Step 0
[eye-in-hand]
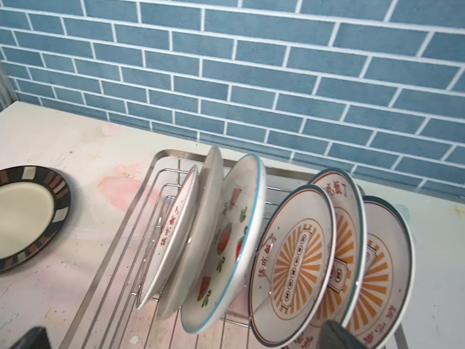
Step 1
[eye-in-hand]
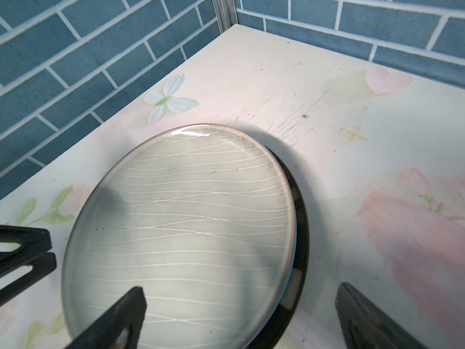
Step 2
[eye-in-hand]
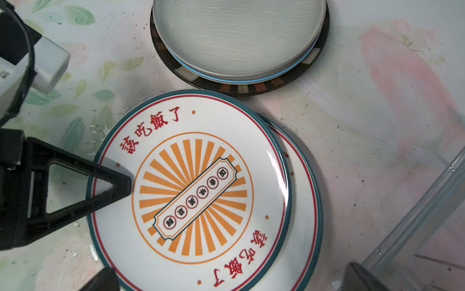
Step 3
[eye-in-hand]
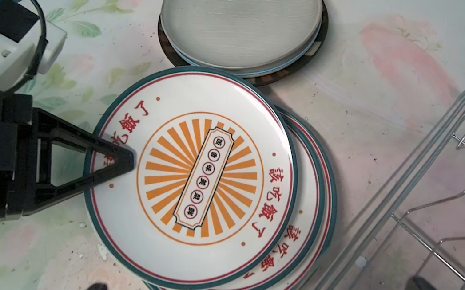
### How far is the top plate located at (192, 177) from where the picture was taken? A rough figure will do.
That's 28 centimetres.

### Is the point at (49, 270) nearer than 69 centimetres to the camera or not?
yes

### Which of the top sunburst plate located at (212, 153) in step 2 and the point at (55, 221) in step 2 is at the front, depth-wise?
It looks like the point at (55, 221) in step 2 is nearer.

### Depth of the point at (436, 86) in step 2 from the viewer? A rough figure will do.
Its depth is about 30 centimetres.

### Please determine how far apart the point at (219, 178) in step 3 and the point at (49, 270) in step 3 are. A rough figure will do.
Roughly 18 centimetres in a straight line.

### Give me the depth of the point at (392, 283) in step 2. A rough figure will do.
Roughly 23 centimetres from the viewpoint.

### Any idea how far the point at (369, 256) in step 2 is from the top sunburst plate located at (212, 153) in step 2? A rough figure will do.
Close to 18 centimetres.

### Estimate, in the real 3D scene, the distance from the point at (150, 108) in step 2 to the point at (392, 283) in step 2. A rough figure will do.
It's about 28 centimetres.

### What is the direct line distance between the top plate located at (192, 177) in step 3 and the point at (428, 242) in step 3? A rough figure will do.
22 centimetres

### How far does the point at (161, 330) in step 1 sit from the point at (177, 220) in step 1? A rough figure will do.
I get 8 centimetres.

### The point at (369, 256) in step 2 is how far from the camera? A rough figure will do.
The point at (369, 256) in step 2 sits about 24 centimetres away.

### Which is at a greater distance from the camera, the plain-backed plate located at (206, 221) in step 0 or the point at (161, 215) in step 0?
The point at (161, 215) in step 0 sits farther back.

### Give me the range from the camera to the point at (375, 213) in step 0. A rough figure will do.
About 35 centimetres from the camera.

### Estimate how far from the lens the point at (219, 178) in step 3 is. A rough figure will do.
The point at (219, 178) in step 3 sits about 28 centimetres away.

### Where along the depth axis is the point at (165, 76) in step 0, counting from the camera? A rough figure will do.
Roughly 58 centimetres.

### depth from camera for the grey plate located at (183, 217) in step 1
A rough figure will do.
The camera is 20 centimetres from the grey plate located at (183, 217) in step 1.

